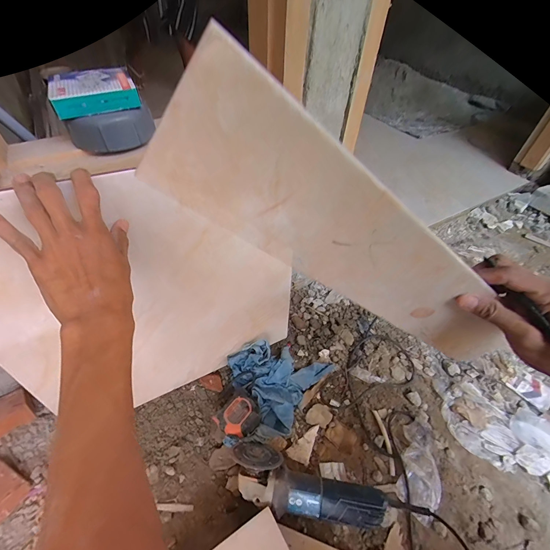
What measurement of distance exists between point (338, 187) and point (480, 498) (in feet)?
2.39

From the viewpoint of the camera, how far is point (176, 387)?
668mm

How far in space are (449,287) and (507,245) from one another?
48.28 inches

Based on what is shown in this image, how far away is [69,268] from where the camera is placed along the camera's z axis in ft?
0.91

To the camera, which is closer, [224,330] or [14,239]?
[14,239]

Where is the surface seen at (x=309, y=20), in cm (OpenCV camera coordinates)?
(5.1, -38.2, 43.4)

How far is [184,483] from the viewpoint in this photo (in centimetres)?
56.7

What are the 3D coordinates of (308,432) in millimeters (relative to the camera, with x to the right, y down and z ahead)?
(73, 345, 632)

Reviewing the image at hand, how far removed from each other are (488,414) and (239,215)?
798 mm

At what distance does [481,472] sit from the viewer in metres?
0.61

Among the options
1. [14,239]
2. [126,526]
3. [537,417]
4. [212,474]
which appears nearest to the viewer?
[126,526]

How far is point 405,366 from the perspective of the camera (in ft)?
2.51

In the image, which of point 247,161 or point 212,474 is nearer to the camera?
point 247,161

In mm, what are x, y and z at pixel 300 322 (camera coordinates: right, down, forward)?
(75, 138, 849)

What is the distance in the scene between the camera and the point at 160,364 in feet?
1.99

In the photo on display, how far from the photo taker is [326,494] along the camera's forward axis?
517 mm

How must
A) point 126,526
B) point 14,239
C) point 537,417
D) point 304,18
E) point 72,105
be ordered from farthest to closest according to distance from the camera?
point 537,417, point 304,18, point 72,105, point 14,239, point 126,526

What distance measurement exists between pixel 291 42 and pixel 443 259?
0.40 meters

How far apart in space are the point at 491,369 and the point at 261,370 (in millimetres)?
617

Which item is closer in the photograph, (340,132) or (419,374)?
(340,132)

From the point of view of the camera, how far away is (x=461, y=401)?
700mm

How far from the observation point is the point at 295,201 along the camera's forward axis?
0.722 feet
